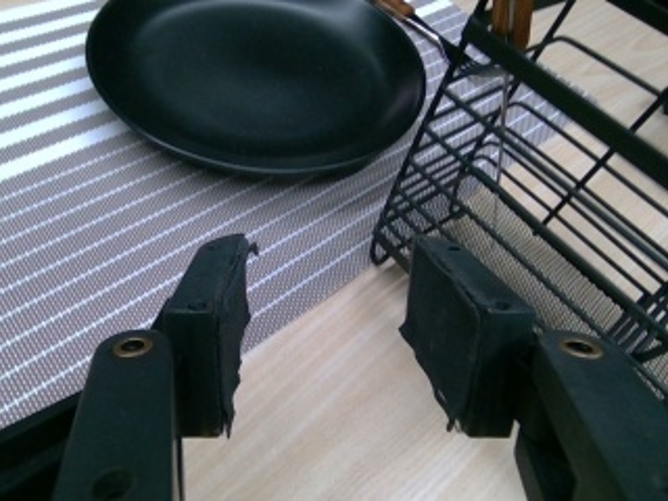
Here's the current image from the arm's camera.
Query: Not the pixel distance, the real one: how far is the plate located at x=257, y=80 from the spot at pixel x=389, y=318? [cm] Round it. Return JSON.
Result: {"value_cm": 18}
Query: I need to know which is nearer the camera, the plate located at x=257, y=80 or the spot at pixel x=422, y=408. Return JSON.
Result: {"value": "spot at pixel x=422, y=408"}
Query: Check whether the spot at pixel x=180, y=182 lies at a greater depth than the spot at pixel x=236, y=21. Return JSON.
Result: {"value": false}
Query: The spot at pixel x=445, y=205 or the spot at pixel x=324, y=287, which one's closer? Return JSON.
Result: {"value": "spot at pixel x=324, y=287"}
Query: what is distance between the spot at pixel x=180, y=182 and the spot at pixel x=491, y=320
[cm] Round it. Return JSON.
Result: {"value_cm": 21}
